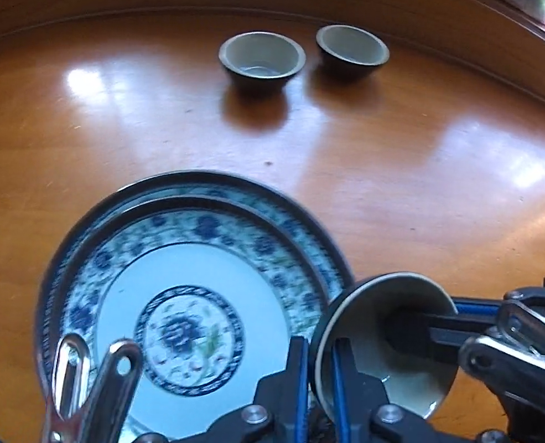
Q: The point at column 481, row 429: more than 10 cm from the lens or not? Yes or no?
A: yes
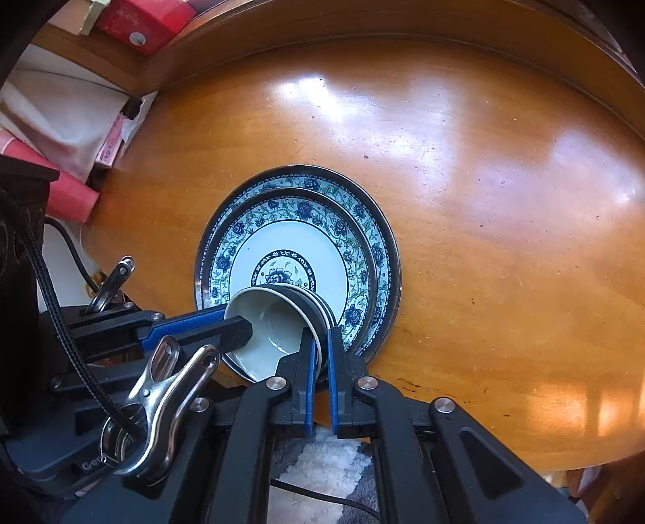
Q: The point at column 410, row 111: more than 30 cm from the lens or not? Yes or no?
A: no
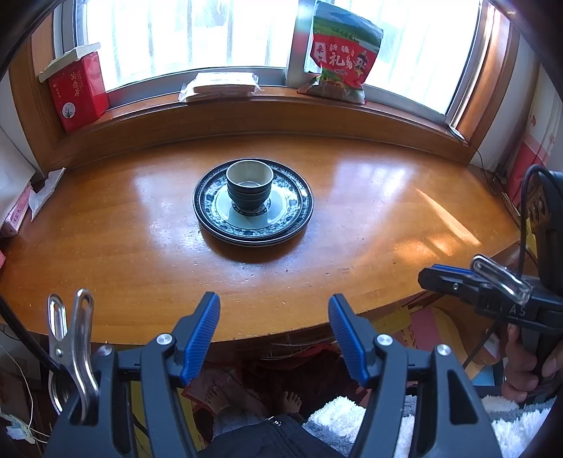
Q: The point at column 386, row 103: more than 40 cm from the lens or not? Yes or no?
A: yes
